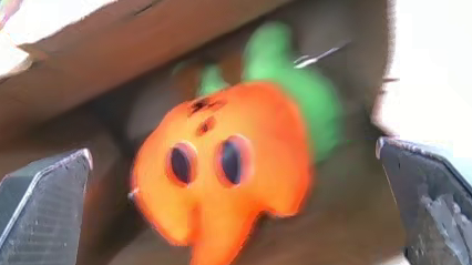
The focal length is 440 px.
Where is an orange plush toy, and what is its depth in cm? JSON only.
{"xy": [231, 158], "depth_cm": 18.9}
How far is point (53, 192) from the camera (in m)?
0.084
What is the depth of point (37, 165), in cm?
8.6
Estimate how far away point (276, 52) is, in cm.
22.5
